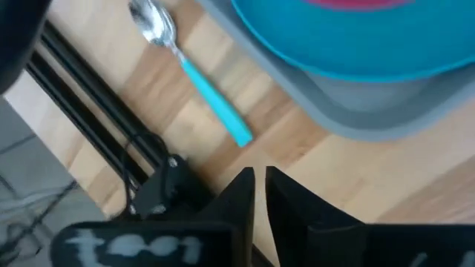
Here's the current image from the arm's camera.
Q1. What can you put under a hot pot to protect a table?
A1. A trivet

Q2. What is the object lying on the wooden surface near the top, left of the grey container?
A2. A spoon

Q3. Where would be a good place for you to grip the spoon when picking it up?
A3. By its handle

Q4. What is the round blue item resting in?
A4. The round blue item is in a grey container.

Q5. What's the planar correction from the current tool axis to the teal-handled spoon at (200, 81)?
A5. Translate 2.0 inches to the left and 0.9 inches up.

